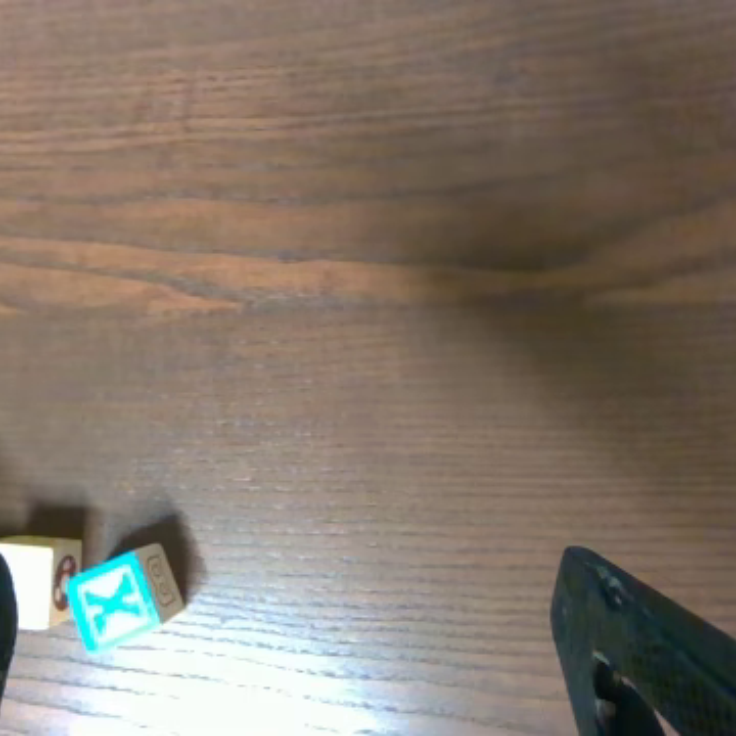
Prompt: right shift needed to reach the paw-print block located at <125, 595>? (yes/no)
Response: no

Prompt: Distance from the jaw tips to the paw-print block located at <125, 595> along the approach axis? A rough figure will do.
Response: 4 inches from the fingertips.

